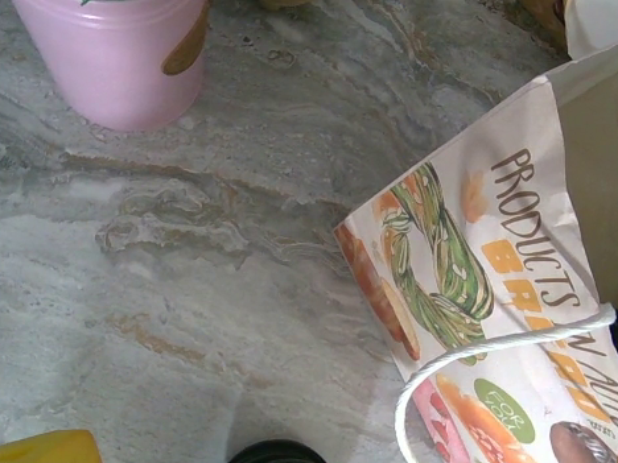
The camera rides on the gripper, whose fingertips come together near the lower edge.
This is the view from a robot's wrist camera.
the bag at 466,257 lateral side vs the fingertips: Right
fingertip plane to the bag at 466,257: 13cm
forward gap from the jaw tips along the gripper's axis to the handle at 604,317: 6cm
